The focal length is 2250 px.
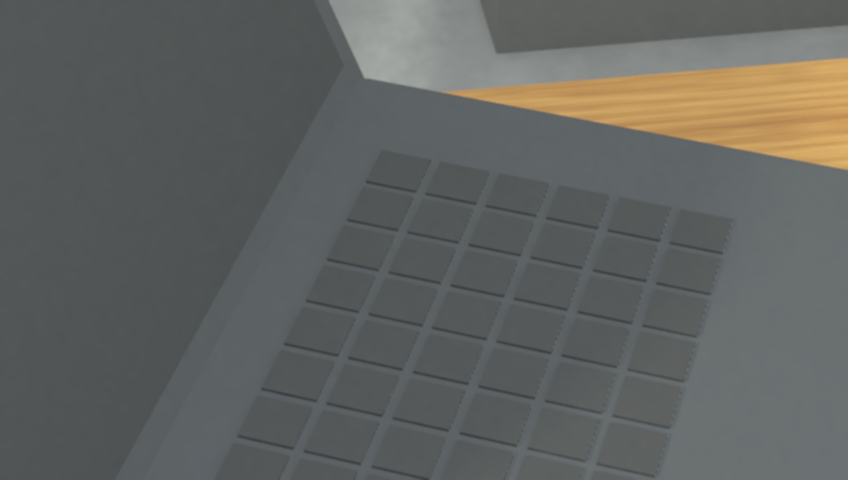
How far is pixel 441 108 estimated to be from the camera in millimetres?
720

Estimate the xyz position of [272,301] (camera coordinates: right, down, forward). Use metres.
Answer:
(-0.044, 0.018, 0.649)

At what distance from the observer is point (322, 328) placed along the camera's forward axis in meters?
0.639

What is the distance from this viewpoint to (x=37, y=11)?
577 mm

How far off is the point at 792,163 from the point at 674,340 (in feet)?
0.306

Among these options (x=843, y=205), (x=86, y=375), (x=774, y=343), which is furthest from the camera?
(x=843, y=205)

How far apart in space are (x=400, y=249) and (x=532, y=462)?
9.4cm

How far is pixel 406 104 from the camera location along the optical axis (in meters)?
0.721

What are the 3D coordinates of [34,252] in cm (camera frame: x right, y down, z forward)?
(-9.8, 0.3, 56.4)

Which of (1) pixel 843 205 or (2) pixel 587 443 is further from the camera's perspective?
(1) pixel 843 205

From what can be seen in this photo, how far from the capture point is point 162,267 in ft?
2.016

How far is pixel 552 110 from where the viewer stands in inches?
29.13

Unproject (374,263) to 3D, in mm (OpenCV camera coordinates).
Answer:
(-15, 7, 661)

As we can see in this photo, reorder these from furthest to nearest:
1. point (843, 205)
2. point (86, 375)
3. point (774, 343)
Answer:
point (843, 205), point (774, 343), point (86, 375)

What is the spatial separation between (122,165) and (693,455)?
17.2cm

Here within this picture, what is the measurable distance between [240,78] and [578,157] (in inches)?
4.39

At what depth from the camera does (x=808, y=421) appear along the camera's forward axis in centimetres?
61.5

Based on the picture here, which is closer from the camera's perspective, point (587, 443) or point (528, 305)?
point (587, 443)

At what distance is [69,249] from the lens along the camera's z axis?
577 mm

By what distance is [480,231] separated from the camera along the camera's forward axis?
0.673 meters

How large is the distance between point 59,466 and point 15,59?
0.103m

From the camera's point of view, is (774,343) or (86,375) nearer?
(86,375)

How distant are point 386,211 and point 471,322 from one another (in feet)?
0.180
